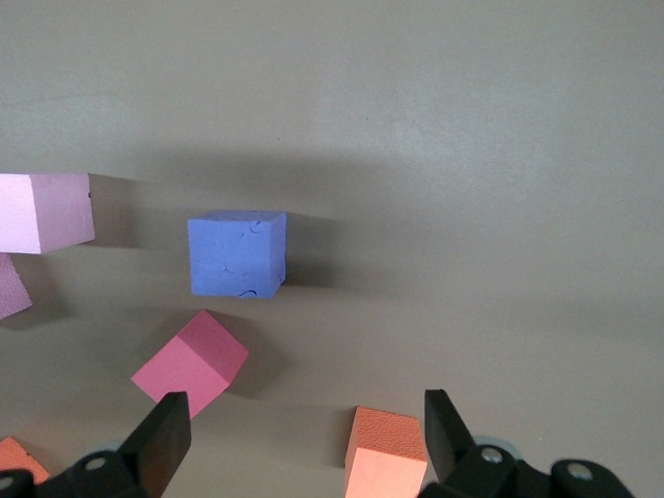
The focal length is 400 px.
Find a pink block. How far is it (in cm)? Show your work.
Pixel: (199, 362)
Edge pixels: (167, 343), (218, 394)
Size in the image = √((218 - 167)² + (394 - 343)²) = 72 px
Real size ≈ 5.8 cm
Distance = focal length × real size / size in the image = 400 × 5.8 / 72 = 32.2 cm
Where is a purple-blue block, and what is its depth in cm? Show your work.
Pixel: (236, 246)
Edge pixels: (190, 254), (284, 254)
Size in the image = 284 - 190 = 94 px
Real size ≈ 7.4 cm
Distance = focal length × real size / size in the image = 400 × 7.4 / 94 = 31.5 cm
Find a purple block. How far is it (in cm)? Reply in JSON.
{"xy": [15, 300], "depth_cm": 36.4}
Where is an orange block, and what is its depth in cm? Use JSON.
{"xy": [386, 455], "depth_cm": 32.7}
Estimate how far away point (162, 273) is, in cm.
36.6
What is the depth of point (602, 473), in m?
0.094
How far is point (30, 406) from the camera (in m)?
0.407
